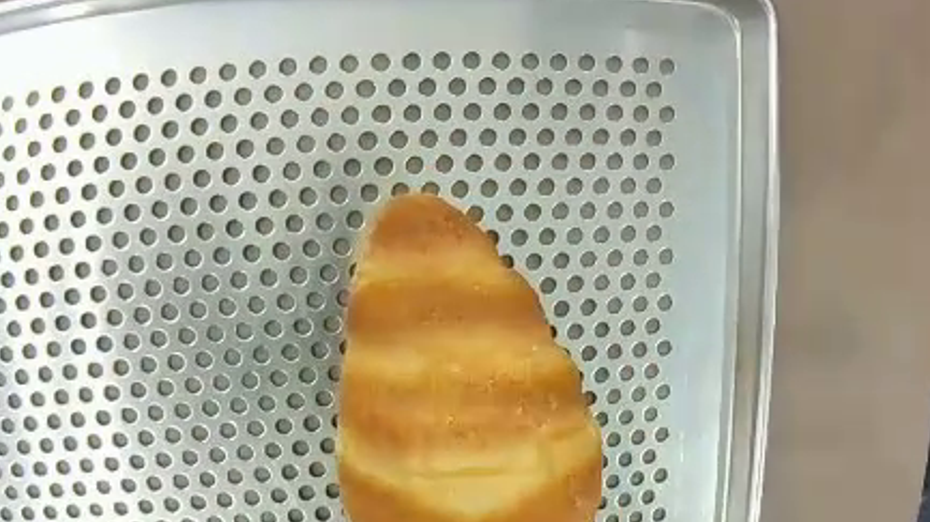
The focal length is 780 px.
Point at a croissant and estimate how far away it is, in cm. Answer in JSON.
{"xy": [471, 437], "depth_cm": 17.6}
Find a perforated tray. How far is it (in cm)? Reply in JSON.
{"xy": [106, 166], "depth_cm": 18.3}
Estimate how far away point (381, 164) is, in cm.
20.1
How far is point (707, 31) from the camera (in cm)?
20.9
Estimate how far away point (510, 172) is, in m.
0.208
